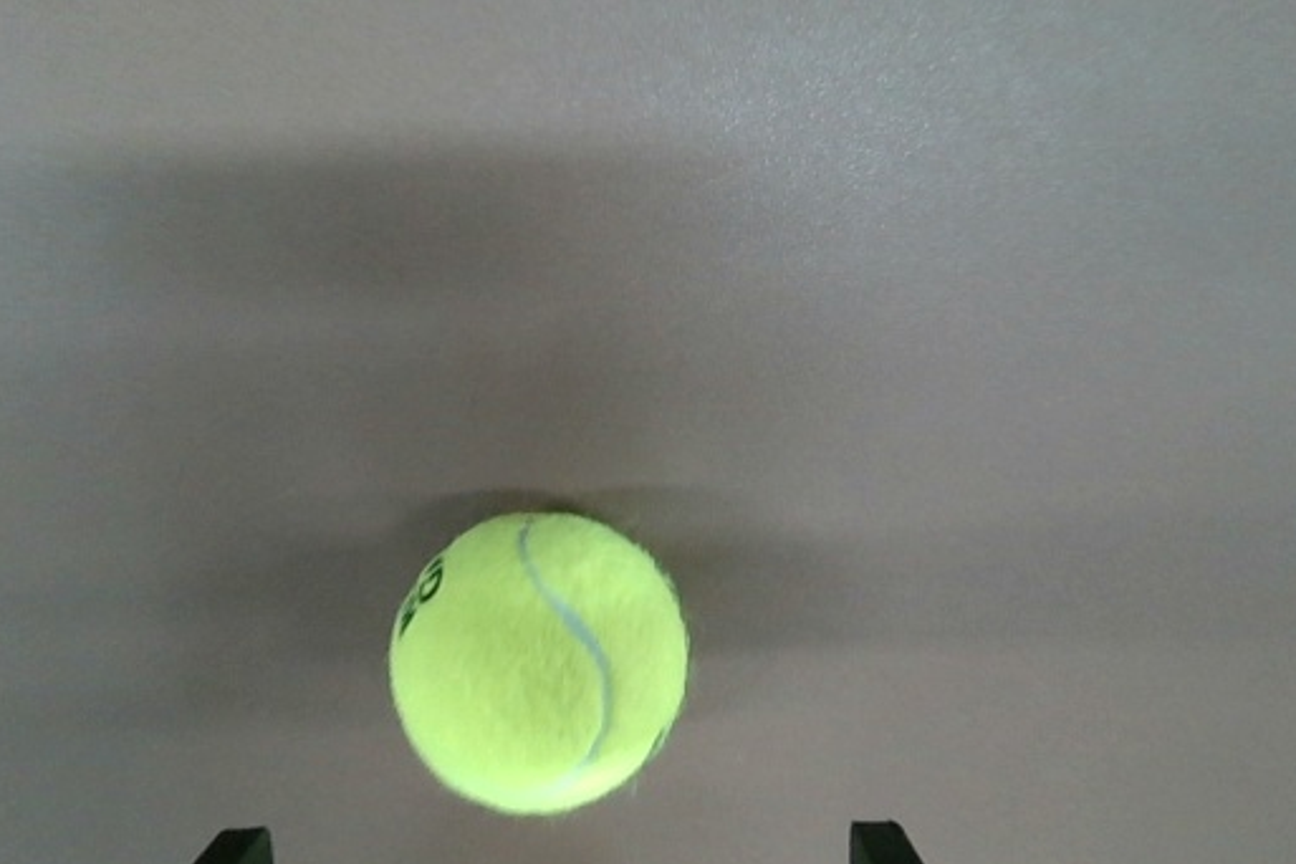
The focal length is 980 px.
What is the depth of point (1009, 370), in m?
0.231
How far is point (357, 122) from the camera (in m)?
0.216
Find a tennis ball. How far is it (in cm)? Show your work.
Position in the image: (539, 640)
Edges: (539, 514), (539, 812)
Size in pixels = 812 - 514 = 298 px
Real size ≈ 6.4 cm
Depth = focal length × real size / size in pixels = 980 × 6.4 / 298 = 21.0 cm
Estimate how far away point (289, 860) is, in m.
0.278
